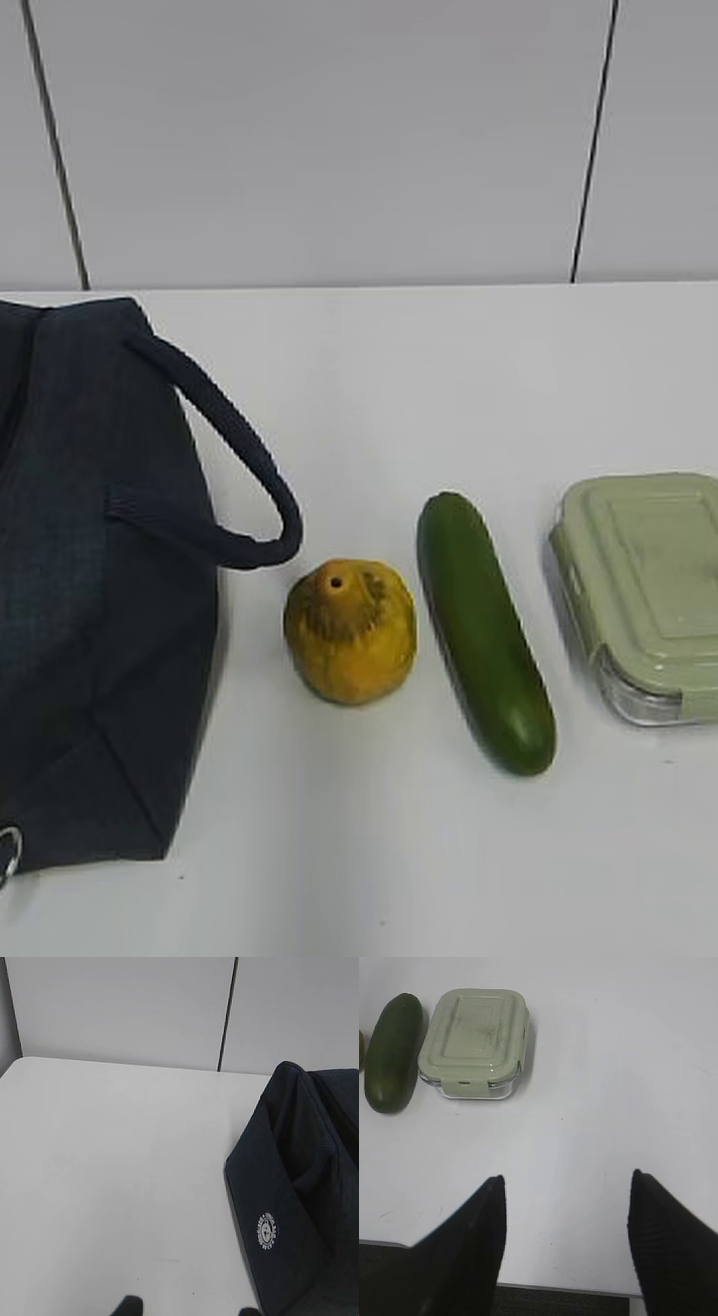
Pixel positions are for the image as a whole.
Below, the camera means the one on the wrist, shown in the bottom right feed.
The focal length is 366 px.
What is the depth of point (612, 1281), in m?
0.307
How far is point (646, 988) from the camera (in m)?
0.530
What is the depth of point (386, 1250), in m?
0.321
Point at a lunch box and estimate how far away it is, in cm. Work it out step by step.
Location: (476, 1040)
Endpoints: (424, 1040), (527, 1047)
Size in pixels = √((527 − 424)² + (1047 − 1040)²) = 103 px
Actual size ≈ 10.6 cm
Depth = focal length × actual size ÷ size in pixels = 366 × 10.6 ÷ 103 = 37.7 cm
